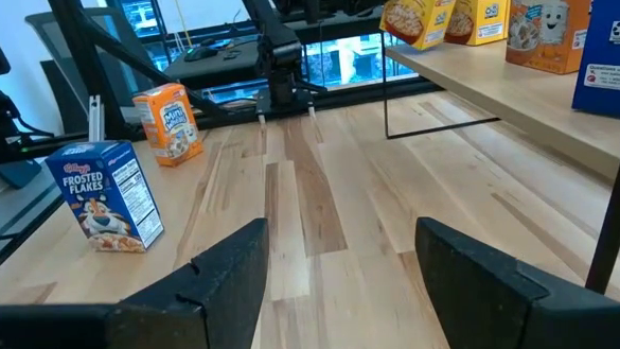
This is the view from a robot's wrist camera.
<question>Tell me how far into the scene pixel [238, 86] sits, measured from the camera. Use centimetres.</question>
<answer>108.9 cm</answer>
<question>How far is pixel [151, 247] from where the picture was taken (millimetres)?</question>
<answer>400 mm</answer>
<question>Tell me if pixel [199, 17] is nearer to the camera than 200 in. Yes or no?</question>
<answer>yes</answer>
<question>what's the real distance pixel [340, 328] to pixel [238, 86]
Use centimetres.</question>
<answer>94.3 cm</answer>
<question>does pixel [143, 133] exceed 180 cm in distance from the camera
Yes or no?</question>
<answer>no</answer>
